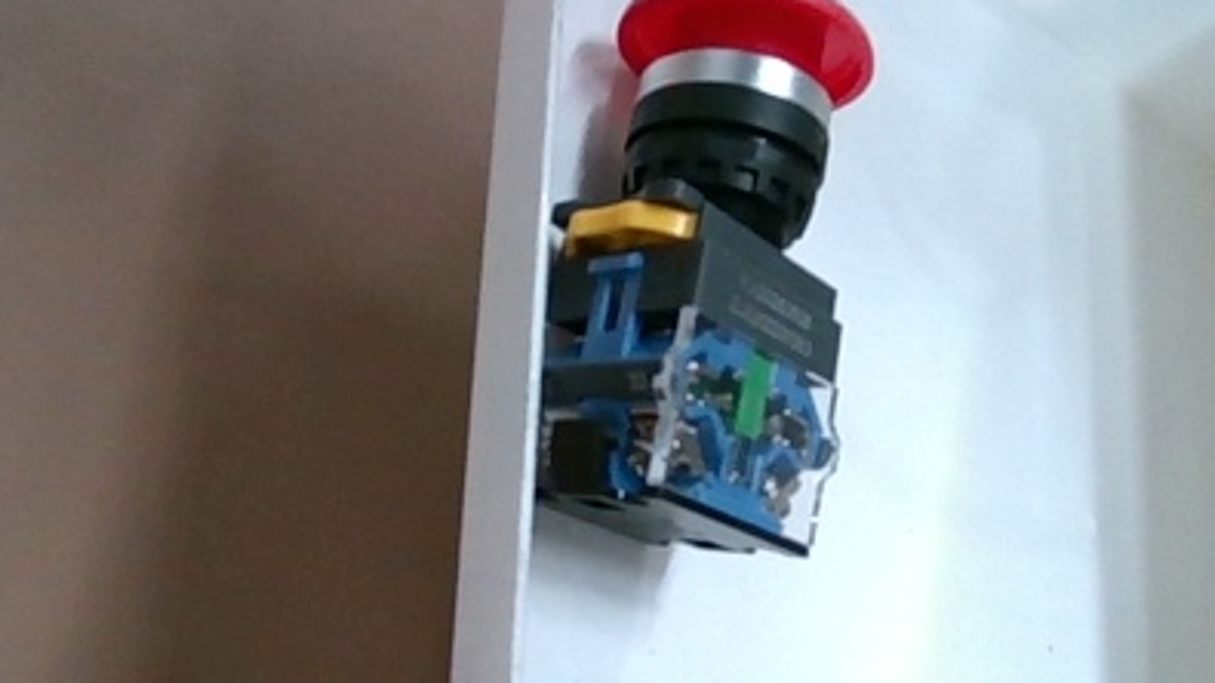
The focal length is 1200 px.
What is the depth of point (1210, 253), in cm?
34.5
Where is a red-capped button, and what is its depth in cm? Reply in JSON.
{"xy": [761, 13], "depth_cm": 21.0}
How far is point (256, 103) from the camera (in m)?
0.31
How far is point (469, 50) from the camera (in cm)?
36.4
